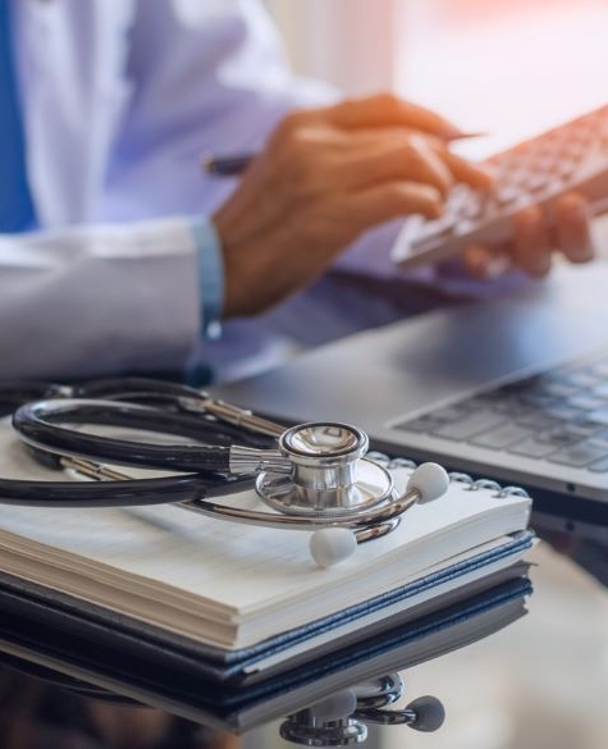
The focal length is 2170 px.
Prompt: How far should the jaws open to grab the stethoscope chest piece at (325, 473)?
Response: 0.040 meters.

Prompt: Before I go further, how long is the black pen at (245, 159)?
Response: 0.156 meters.

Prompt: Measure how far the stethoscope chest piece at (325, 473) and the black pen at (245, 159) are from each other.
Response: 0.577 meters.

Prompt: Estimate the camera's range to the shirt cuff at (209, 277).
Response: 1.077 meters.

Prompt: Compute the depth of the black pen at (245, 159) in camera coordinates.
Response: 1.202 meters.

